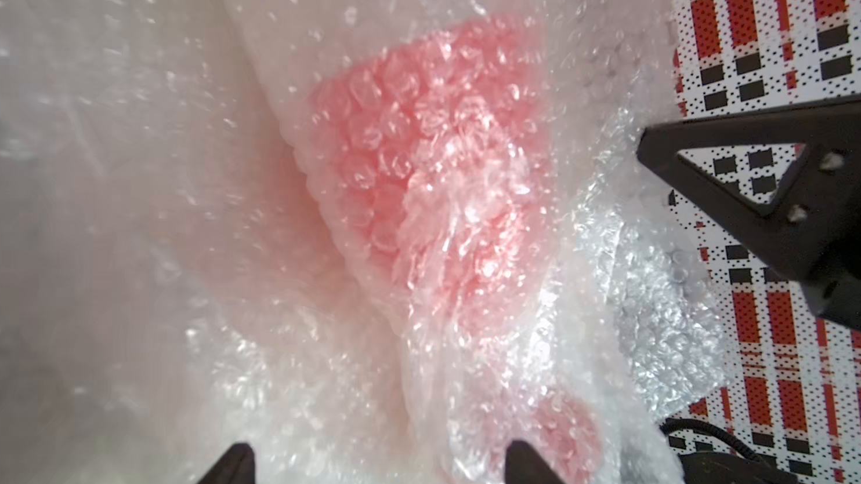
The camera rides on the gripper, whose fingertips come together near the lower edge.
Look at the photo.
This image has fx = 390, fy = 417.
**Question:** Gripper aimed at the bubble wrap sheet at pixel <98, 302>, within 46mm? (Y/N)
**Answer:** N.

**Question:** In the approach direction, what's the distance between the fingertips and the bubble wrap sheet at pixel <98, 302>? In millimeters, please. Digits only.
**Answer:** 34

